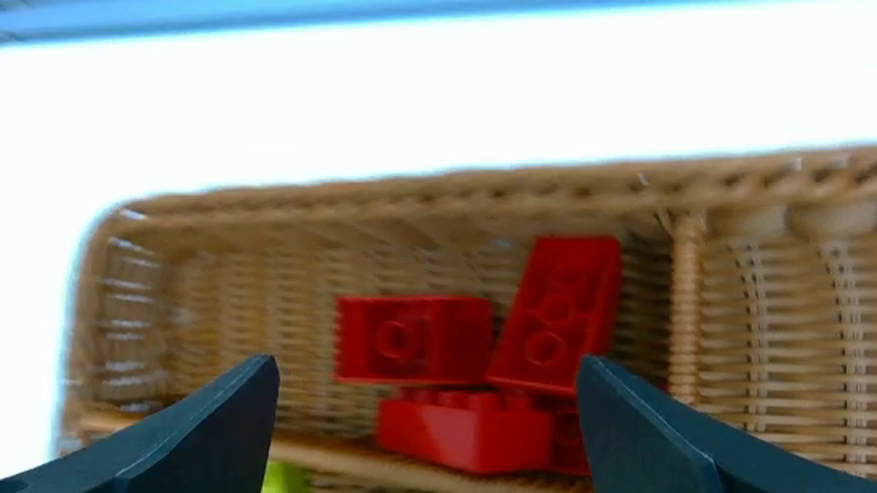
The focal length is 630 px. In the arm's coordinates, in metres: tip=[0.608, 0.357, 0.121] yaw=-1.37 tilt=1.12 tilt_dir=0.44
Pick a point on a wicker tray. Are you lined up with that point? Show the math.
Wicker tray: pixel (780, 292)
Going straight down, the gripper lands at: (522, 382)
Gap right in the picture: about 0.082 m
Gap up in the picture: about 0.030 m
Picture right, in the arm's axes = (cos(yaw), sin(yaw)) = (cos(-1.37), sin(-1.37)) = (0.199, -0.980)
Picture up, in the arm's axes = (-sin(yaw), cos(yaw)) = (0.980, 0.199)
Move = gap right * picture right + gap up * picture up = 0.082 * (0.199, -0.980) + 0.030 * (0.980, 0.199) = (0.046, -0.074) m
New position = tip + move = (0.608, 0.357) + (0.046, -0.074) = (0.654, 0.283) m
Distance to move = sqrt(0.046^2 + (-0.074)^2) = 0.087 m
Lined up (within 0.02 m)? 0.087 >= 0.02, so no
